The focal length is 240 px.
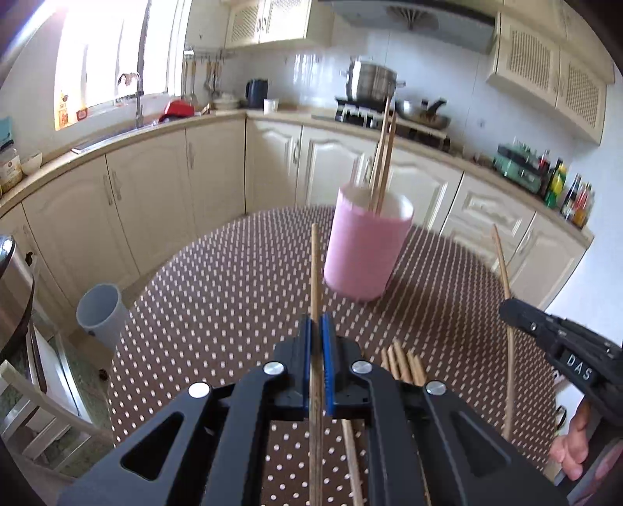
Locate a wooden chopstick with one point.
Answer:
(314, 273)

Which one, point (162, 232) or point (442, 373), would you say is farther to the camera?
point (162, 232)

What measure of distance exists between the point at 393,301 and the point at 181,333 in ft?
0.807

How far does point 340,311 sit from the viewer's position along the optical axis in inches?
10.34

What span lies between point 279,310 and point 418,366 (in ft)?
0.524

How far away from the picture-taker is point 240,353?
209mm

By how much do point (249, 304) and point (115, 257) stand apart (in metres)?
1.060

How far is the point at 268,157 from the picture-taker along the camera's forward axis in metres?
1.324

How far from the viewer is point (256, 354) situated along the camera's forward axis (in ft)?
0.691

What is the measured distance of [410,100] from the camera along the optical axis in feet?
3.973

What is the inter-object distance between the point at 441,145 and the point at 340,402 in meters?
1.337

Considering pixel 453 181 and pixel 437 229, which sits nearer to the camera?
pixel 453 181

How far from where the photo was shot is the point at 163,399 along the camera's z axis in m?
0.155

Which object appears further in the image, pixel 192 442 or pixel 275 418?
pixel 275 418

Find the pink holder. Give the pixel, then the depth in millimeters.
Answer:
(362, 253), 240 millimeters

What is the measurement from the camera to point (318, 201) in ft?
4.361

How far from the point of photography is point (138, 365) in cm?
17.1

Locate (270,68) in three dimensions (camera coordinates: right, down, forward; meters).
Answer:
(-0.359, -1.611, 1.503)

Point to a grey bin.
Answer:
(99,311)

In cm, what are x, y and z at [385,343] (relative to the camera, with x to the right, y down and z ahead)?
(7.6, 8.6, 23.5)
